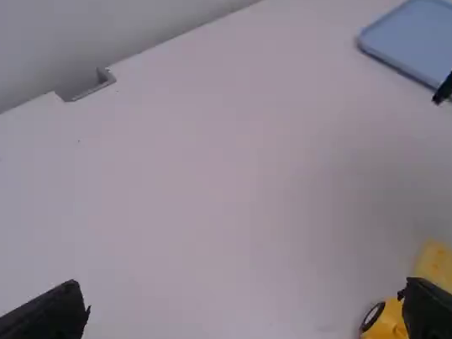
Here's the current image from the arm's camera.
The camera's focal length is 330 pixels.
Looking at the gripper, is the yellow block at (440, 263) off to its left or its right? Right.
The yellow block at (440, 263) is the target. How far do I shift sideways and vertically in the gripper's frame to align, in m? 0.169 m to the right, then 0.116 m down.
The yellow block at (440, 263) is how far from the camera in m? 0.279 m.
